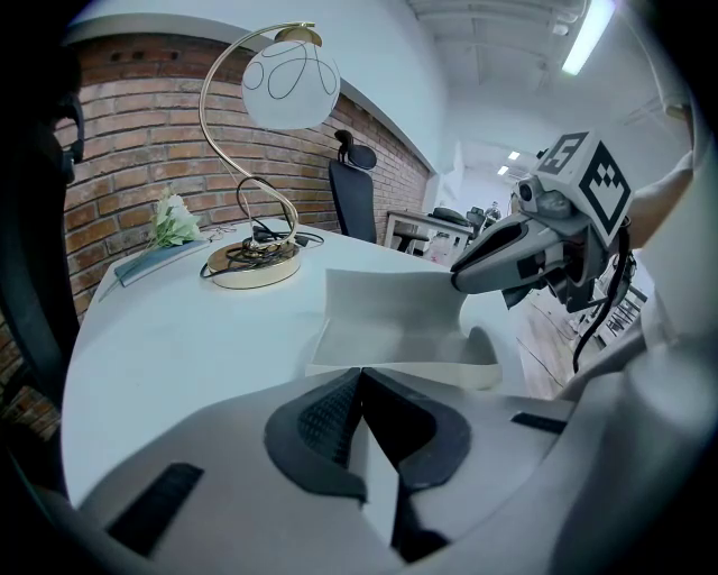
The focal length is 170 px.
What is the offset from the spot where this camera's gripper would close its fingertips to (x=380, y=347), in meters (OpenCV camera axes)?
(0.010, 0.003, 0.041)

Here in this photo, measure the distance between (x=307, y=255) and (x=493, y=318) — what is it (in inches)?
13.44

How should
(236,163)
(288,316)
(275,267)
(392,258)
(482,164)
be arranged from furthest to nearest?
(482,164) > (236,163) > (392,258) > (275,267) > (288,316)

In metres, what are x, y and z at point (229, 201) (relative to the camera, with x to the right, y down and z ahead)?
(-0.489, -0.316, 0.491)

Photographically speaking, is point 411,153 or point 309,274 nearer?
point 309,274

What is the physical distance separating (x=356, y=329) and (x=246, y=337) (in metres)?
0.106

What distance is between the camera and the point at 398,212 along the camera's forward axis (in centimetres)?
158.8

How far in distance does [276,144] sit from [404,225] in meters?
1.547

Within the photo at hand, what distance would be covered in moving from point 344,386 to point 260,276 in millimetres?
186

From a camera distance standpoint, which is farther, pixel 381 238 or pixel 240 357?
pixel 381 238

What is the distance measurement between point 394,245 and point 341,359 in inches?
74.37

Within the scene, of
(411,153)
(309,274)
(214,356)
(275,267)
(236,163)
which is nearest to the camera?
(214,356)

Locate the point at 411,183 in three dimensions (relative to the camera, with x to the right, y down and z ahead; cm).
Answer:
(62.3, -130.7, 189.6)

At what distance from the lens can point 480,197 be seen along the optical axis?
3502mm

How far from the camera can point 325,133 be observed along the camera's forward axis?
0.691m

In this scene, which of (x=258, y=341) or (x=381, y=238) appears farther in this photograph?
(x=381, y=238)

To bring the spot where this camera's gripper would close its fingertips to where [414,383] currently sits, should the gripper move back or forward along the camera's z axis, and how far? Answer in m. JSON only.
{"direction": "back", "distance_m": 0.028}

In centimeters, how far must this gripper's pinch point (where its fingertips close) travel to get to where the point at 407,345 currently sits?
5.7

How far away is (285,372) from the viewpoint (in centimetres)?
11.7

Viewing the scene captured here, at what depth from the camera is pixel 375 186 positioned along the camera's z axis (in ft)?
4.163

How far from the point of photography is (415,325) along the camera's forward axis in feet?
0.541

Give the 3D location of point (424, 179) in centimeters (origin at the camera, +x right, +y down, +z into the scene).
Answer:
(97.0, -166.8, 226.4)

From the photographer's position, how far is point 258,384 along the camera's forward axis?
10.3 centimetres

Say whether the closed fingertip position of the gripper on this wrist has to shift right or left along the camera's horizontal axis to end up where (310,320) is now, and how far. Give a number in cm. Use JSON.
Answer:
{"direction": "left", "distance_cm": 6.2}

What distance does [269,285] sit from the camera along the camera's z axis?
0.708 ft

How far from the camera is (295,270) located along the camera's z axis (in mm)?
253

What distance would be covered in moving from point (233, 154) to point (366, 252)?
0.614m
